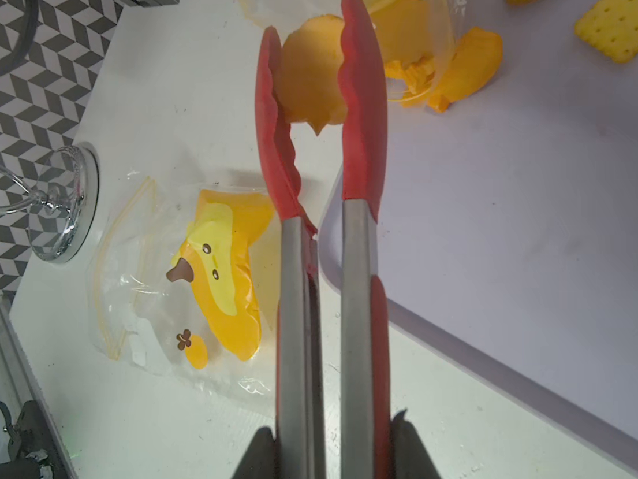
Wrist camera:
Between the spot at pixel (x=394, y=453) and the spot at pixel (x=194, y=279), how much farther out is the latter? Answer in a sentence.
How much farther the spot at pixel (x=194, y=279) is than the spot at pixel (x=394, y=453) from the camera: 20.1 cm.
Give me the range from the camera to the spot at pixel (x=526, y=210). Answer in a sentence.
The depth of the spot at pixel (x=526, y=210) is 21.2 cm.
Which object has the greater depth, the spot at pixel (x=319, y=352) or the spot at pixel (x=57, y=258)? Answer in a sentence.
Of the spot at pixel (x=319, y=352) and the spot at pixel (x=57, y=258), the camera is farther from the spot at pixel (x=57, y=258).
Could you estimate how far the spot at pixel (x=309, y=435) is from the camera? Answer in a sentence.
Looking through the camera, the spot at pixel (x=309, y=435) is about 7.9 cm away.
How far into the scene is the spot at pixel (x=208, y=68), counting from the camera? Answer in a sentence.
Looking through the camera, the spot at pixel (x=208, y=68) is about 37.5 cm away.
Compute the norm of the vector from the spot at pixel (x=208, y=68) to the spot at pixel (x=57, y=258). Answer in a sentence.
The straight-line distance between the spot at pixel (x=208, y=68) and the spot at pixel (x=57, y=258) is 29.8 cm.
